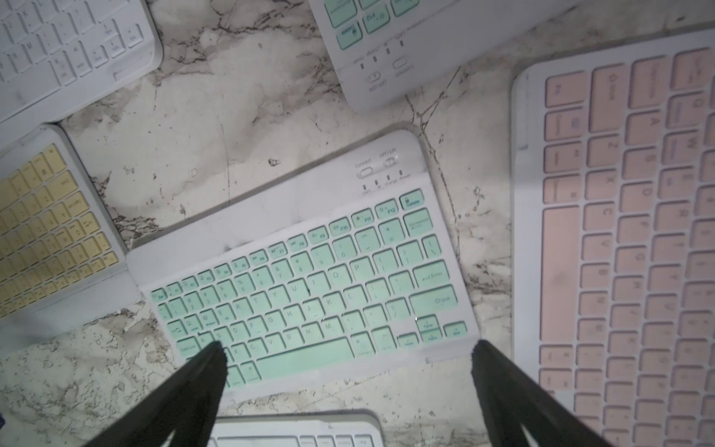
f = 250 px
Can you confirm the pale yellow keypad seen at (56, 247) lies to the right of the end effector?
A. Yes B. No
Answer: B. No
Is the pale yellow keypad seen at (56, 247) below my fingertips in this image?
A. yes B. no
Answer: B. no
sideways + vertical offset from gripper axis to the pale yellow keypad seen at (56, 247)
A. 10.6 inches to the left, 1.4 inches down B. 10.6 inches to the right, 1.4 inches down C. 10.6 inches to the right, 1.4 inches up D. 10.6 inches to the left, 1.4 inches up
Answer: A. 10.6 inches to the left, 1.4 inches down
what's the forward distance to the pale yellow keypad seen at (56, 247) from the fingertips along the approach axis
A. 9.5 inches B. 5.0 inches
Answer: B. 5.0 inches
